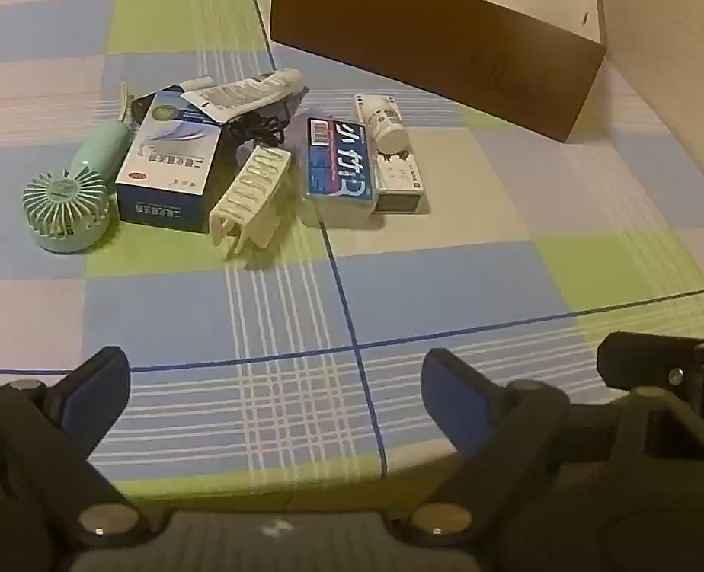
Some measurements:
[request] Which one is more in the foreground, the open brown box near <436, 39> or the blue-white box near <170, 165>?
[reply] the blue-white box
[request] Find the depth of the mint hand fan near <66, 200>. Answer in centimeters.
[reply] 35.2 cm
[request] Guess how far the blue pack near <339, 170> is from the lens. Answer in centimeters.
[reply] 41.3 cm
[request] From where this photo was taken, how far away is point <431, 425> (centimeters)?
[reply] 34.5 cm
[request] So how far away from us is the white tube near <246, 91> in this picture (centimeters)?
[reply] 46.0 cm
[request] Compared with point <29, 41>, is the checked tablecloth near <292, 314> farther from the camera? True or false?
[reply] false
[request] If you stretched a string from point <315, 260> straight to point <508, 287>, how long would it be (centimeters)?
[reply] 14.8 cm
